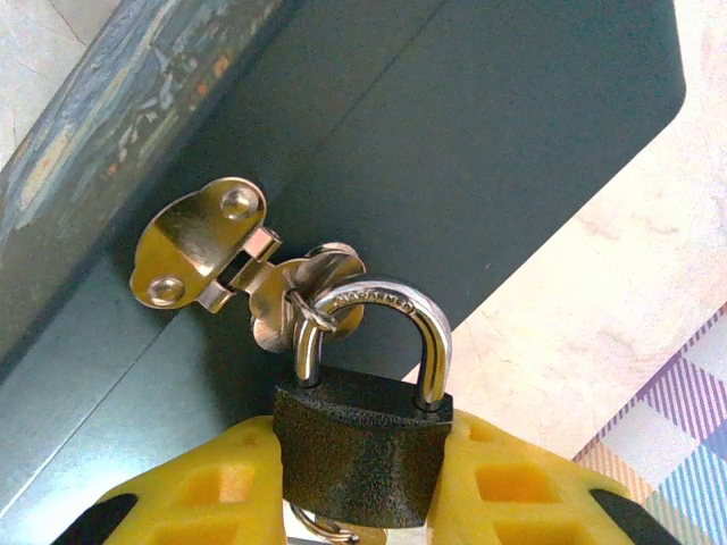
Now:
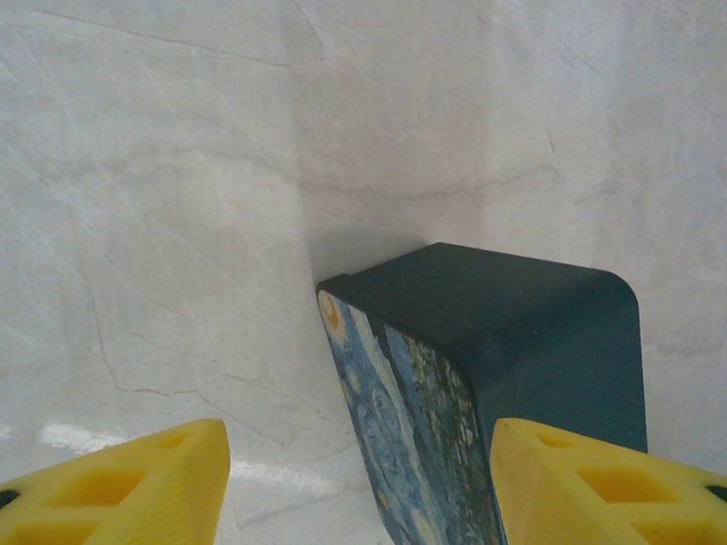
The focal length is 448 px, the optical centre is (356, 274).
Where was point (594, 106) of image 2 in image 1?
out of view
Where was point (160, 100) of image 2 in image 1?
out of view
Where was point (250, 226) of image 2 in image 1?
out of view
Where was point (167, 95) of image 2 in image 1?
out of view
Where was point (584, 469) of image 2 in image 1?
on the gripper
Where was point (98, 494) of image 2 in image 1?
on the gripper
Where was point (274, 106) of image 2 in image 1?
out of view
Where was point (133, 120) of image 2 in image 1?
out of view
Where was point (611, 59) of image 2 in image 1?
out of view
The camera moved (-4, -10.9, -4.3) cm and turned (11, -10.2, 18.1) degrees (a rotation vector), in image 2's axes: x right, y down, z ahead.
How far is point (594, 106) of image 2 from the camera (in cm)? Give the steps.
Match in image 1: out of view, so can't triangulate
Depth by eye ≈ 29.5 cm
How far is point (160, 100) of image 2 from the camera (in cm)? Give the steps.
Match in image 1: out of view, so can't triangulate
Depth by eye ≈ 19.4 cm
